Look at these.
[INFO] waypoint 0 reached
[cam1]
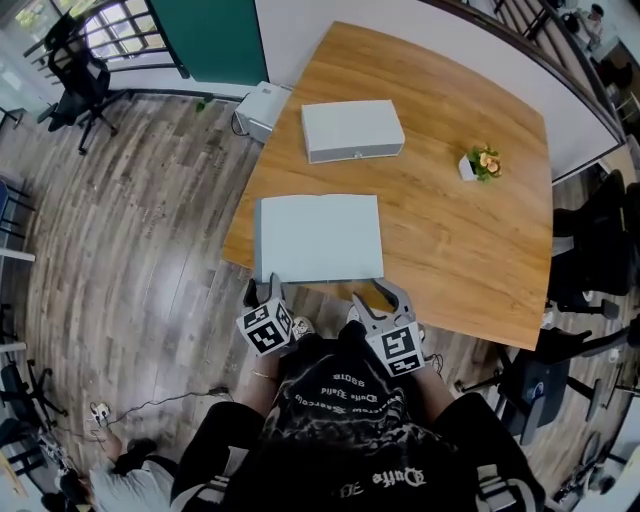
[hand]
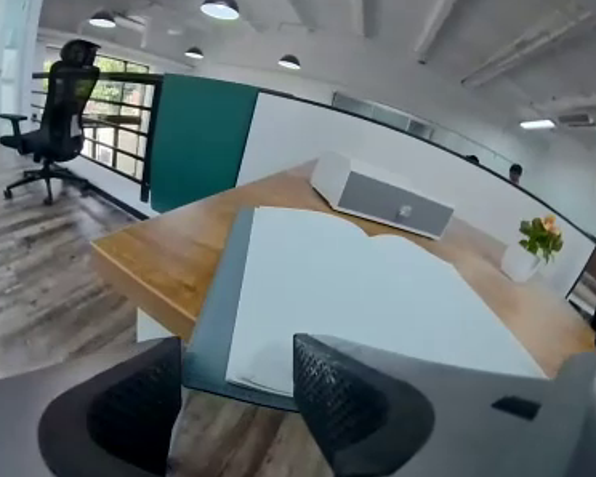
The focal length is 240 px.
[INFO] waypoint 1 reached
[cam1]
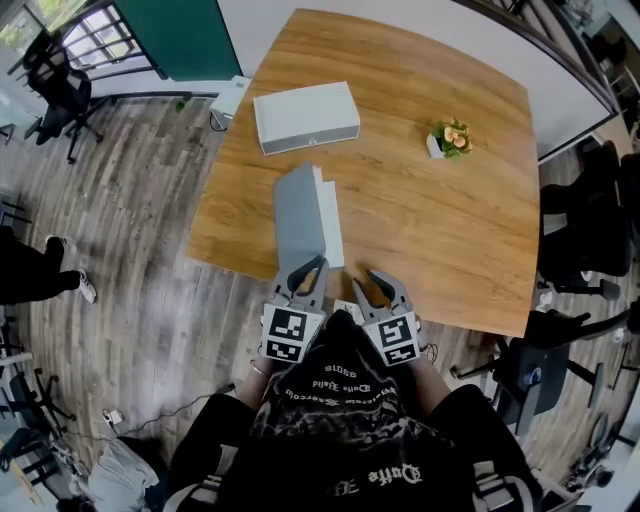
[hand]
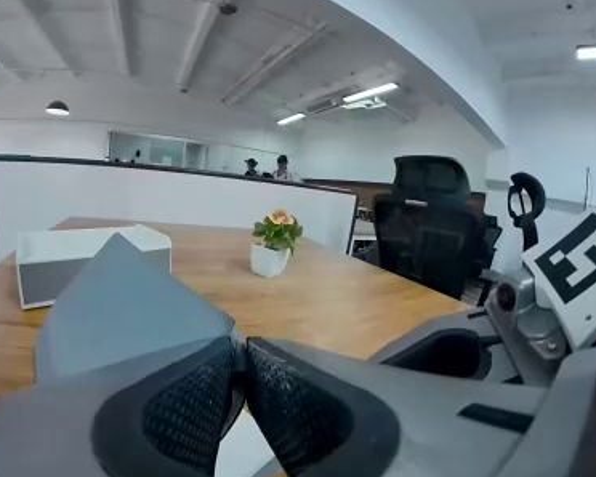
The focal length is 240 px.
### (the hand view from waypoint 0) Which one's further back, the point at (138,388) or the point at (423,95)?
the point at (423,95)

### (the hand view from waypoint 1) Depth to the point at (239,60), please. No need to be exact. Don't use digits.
three hundred eighty-six centimetres

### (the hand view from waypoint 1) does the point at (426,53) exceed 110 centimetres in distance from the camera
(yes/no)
yes

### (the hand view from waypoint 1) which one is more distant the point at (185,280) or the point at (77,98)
the point at (77,98)

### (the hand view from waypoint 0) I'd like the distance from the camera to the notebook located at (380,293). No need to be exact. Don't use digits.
seventeen centimetres

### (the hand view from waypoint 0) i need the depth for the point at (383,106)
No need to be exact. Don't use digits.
four hundred ninety-two centimetres

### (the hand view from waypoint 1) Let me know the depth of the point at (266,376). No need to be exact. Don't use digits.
nine centimetres

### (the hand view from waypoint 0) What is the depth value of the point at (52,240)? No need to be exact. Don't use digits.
ninety-four centimetres

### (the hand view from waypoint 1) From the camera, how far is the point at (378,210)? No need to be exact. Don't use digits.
one hundred twenty centimetres

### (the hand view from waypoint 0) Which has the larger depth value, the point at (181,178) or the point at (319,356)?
the point at (181,178)

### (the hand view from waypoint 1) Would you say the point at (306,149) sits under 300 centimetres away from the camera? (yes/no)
no

